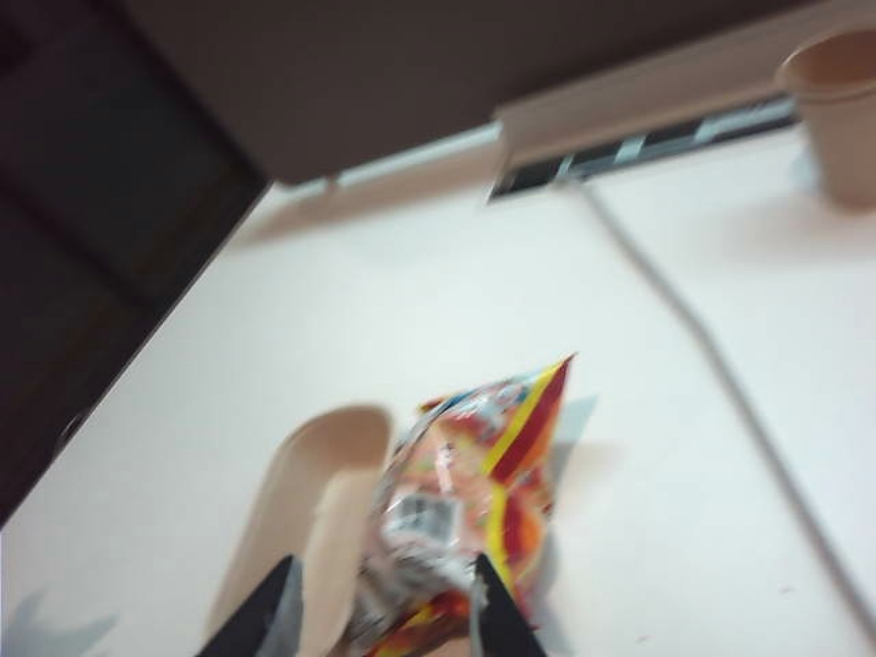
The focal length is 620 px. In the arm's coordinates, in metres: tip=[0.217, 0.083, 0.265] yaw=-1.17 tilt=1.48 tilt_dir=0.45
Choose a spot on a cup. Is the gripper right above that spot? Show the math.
Cup: pixel (828, 74)
Going straight down, the gripper lands: below the image
Gap right in the image ≈ 0.203 m
Gap up in the image ≈ 0.365 m
Image right, in the arm's axes = (cos(yaw), sin(yaw)) = (cos(-1.17), sin(-1.17)) = (0.390, -0.921)
Image up, in the arm's axes = (-sin(yaw), cos(yaw)) = (0.921, 0.390)
Move = gap right × image right + gap up × image up = 0.203 × (0.390, -0.921) + 0.365 × (0.921, 0.390) = (0.415, -0.045) m
Target = tip + move = (0.217, 0.083) + (0.415, -0.045) = (0.632, 0.038) m
Distance to move = √(0.415² + (-0.045)²) = 0.417 m
Lined up (within 0.02 m)? 0.417 ≥ 0.02, so no
